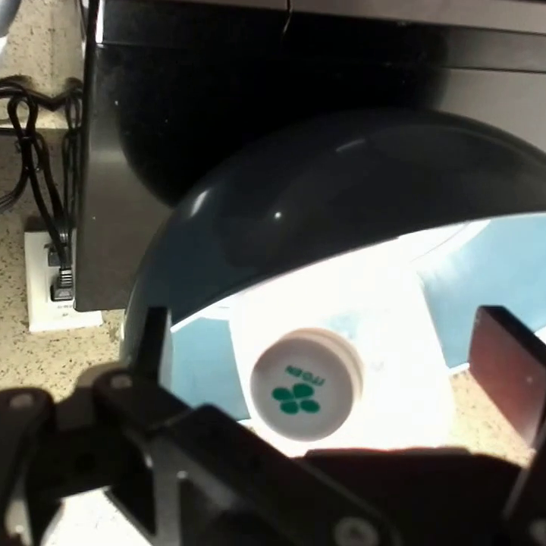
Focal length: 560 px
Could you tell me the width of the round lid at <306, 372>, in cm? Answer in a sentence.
For the round lid at <306, 372>, the width is 3.3 centimeters.
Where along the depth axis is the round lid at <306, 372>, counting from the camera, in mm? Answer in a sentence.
The round lid at <306, 372> appears at a camera distance of 156 millimeters.
